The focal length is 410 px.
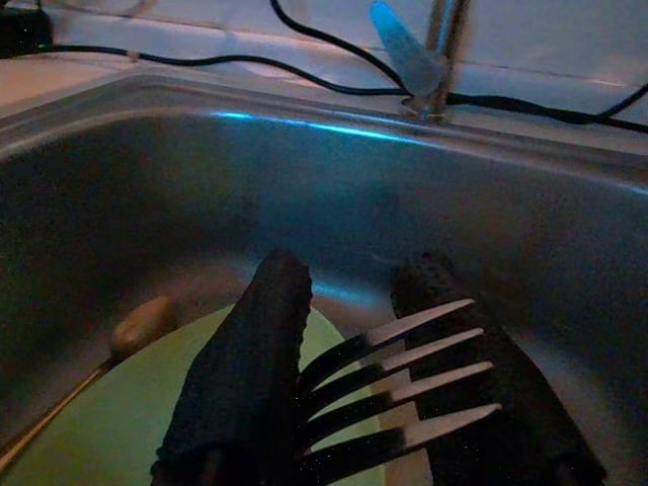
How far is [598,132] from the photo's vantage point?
1.133ft

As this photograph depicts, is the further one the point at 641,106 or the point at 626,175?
the point at 641,106

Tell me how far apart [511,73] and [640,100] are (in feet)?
0.349

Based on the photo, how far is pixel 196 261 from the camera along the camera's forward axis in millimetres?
378

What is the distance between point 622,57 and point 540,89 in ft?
0.201

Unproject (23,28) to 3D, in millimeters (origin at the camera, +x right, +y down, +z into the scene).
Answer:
(-306, -219, 411)

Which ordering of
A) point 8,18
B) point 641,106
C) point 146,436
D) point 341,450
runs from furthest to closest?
point 8,18, point 641,106, point 146,436, point 341,450

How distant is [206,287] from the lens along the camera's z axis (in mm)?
373

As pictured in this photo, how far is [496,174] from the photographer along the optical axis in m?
0.302

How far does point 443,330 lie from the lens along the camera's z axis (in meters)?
0.077

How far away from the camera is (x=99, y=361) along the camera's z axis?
0.306 meters

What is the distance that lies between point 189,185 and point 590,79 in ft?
1.159

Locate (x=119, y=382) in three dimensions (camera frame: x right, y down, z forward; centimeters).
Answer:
(-13.8, 9.4, 27.4)

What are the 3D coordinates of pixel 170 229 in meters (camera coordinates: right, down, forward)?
(-0.135, -0.012, 0.355)

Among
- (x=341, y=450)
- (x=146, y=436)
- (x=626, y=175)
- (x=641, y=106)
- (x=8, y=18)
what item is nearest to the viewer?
(x=341, y=450)

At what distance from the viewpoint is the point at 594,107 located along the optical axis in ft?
1.140

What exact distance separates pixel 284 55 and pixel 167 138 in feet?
0.468

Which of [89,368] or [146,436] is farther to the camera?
[89,368]

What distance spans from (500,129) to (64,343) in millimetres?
379

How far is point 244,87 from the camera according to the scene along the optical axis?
0.373m

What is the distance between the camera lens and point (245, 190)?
356mm

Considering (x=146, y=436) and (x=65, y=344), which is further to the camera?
(x=65, y=344)

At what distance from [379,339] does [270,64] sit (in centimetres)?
36.4
